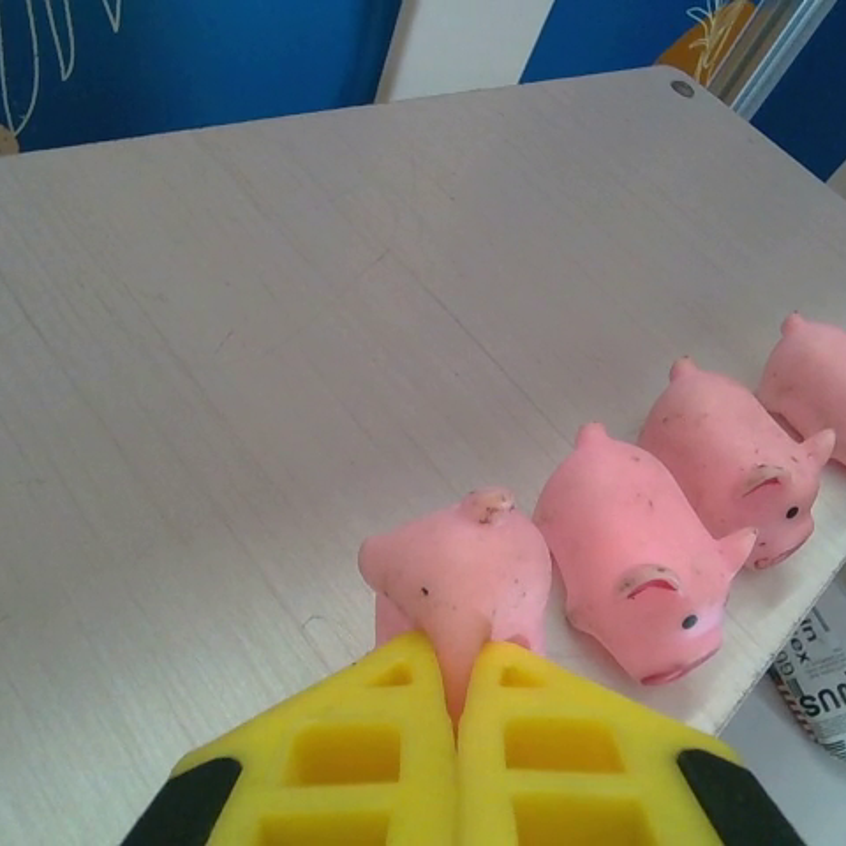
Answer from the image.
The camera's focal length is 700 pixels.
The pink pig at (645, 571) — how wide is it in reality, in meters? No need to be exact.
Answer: 0.04 meters
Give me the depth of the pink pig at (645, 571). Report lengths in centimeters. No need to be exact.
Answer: 12 centimeters
